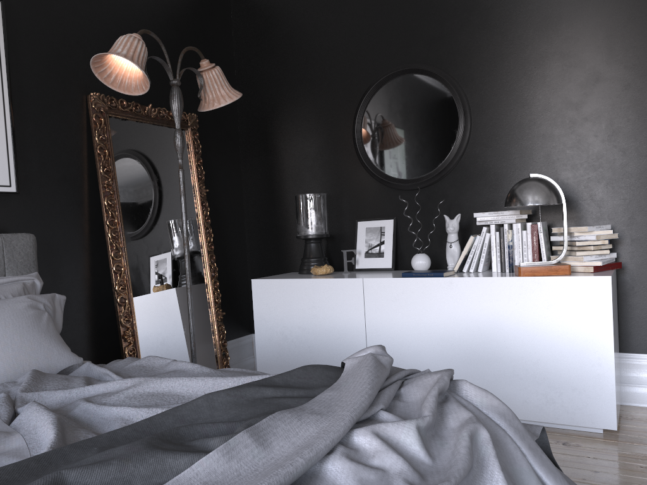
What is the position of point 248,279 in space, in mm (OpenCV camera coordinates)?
(-671, 231, 5020)

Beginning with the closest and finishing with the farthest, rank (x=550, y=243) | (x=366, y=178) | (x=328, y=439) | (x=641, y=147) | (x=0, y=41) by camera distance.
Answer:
(x=328, y=439) → (x=0, y=41) → (x=641, y=147) → (x=550, y=243) → (x=366, y=178)

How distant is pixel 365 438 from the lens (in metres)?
1.42

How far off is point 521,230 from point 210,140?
257 cm

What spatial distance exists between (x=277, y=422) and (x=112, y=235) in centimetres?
256

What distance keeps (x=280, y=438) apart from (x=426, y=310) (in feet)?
7.41

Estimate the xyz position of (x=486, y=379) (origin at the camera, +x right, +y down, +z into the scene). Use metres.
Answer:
(0.98, 0.75, 3.36)

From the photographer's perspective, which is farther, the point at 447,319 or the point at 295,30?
the point at 295,30

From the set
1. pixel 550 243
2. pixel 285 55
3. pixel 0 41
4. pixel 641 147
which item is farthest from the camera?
pixel 285 55

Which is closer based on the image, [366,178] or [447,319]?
[447,319]

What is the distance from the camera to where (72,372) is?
2.54 metres

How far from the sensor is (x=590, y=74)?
3560 mm

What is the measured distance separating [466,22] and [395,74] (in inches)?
23.6

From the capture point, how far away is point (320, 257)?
14.4ft

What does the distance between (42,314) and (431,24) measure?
10.5 ft

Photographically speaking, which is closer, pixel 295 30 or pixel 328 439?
pixel 328 439

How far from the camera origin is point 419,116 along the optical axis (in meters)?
4.11

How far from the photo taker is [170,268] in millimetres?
4027

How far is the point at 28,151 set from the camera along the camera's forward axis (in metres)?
3.26

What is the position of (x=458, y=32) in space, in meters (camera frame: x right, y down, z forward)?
(0.95, -1.56, 3.95)

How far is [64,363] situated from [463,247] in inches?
106

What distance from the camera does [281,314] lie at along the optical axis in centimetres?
407

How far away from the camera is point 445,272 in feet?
11.4
